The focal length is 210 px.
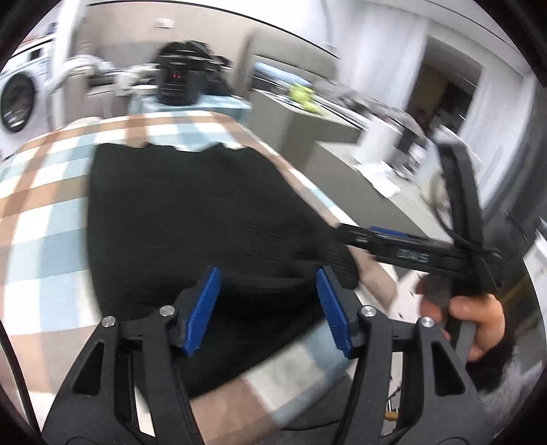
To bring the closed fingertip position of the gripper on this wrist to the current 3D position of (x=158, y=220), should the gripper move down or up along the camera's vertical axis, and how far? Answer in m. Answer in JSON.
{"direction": "up", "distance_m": 0.032}

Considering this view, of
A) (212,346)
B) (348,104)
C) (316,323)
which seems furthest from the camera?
(348,104)

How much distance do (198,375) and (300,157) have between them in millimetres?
911

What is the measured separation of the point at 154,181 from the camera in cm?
28.7

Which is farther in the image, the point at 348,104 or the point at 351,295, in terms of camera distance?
the point at 348,104

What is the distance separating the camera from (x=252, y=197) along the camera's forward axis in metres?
0.324

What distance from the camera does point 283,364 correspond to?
0.175 meters

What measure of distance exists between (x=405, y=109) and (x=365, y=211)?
339.0 centimetres

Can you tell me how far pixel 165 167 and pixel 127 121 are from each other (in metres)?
0.326

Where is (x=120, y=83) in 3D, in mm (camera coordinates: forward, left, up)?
(1004, 1059, 966)

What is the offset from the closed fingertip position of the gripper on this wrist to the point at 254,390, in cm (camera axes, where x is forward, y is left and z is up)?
(1.8, 1.2, -12.3)

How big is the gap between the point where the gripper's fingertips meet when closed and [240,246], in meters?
0.127

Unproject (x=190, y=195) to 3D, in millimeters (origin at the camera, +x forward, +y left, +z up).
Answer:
(289, 111, 33)

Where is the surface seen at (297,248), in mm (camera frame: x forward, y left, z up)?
(274, -38, -39)

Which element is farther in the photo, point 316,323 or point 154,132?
point 154,132

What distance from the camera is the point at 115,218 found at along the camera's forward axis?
21.5cm

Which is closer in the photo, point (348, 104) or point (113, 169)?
point (113, 169)

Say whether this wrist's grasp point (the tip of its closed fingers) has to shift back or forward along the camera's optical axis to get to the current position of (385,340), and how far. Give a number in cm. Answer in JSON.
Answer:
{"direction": "back", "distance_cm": 7.3}

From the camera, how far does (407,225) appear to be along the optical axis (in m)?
0.370

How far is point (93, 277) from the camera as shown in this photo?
0.155m

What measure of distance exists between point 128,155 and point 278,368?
40.4 cm

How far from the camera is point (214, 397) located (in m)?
0.132

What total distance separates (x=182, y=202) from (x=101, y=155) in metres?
0.222

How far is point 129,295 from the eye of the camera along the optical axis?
0.162 meters

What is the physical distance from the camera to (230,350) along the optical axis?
0.536ft

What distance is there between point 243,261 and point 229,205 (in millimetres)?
93

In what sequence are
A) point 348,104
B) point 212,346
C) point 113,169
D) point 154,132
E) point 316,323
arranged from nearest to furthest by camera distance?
1. point 212,346
2. point 316,323
3. point 113,169
4. point 154,132
5. point 348,104
